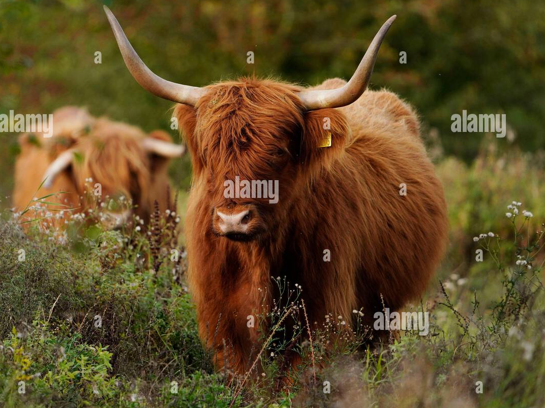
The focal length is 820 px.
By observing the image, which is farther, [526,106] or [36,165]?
[526,106]

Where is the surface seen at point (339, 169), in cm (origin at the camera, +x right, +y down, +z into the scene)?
(39, -20, 482)

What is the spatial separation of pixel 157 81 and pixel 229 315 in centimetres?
139

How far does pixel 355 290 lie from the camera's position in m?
4.85

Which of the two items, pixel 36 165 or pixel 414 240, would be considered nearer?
pixel 414 240

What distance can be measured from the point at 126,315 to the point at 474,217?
4.95 m

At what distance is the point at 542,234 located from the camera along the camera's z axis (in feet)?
15.6

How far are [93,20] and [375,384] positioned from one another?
42.4ft

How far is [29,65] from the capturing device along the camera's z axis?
5451mm

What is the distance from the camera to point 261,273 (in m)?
4.47

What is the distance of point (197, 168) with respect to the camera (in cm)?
472

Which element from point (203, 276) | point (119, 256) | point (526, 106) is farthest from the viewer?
point (526, 106)

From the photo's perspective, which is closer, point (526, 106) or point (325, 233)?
point (325, 233)

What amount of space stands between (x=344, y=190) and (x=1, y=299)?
2.00 meters

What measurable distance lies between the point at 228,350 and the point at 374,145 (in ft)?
5.77

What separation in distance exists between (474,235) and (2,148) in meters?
8.88

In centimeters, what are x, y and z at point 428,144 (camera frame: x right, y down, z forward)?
(231, -88, 1222)

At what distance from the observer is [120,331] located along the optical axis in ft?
15.0

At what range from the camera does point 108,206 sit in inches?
237

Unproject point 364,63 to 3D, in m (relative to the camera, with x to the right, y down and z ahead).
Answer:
(0.47, -0.72, 4.19)

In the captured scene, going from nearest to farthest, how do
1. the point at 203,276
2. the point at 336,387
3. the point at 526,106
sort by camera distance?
1. the point at 336,387
2. the point at 203,276
3. the point at 526,106

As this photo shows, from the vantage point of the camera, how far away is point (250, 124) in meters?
4.36

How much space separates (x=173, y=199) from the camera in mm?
8064
